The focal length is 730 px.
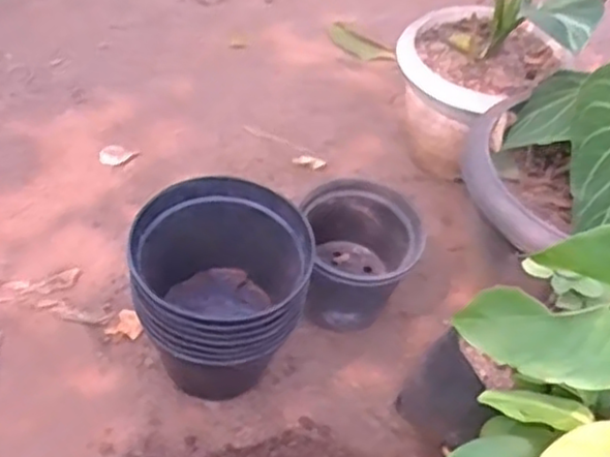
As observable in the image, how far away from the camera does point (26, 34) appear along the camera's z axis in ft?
3.61

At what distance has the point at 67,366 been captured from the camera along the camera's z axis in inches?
30.77

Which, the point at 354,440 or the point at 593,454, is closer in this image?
the point at 593,454

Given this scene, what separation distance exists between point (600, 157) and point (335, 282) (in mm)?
279

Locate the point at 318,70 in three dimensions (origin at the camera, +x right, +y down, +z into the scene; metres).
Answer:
(0.019, -0.241, 1.152)

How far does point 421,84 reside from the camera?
0.94m

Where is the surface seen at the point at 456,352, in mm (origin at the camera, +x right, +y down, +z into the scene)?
(144, 119, 713)

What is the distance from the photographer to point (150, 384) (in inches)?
31.03

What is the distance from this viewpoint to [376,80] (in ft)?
3.80

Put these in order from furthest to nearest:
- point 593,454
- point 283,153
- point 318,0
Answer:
point 318,0 > point 283,153 > point 593,454

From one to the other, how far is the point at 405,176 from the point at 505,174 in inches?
8.85

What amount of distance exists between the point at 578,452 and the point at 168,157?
618 millimetres

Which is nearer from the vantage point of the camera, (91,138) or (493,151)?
(493,151)

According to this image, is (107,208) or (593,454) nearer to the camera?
(593,454)

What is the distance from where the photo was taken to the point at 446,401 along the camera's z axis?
2.371ft

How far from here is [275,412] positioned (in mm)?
787

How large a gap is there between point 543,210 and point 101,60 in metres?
0.66

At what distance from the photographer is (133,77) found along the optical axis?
1070 millimetres

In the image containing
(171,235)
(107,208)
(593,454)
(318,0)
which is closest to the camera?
(593,454)

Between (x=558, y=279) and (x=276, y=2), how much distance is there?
2.513ft

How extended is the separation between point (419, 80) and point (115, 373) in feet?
1.69

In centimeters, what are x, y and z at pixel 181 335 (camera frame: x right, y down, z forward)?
(-11.2, 9.7, 65.2)

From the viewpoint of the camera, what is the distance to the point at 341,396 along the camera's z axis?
809 mm
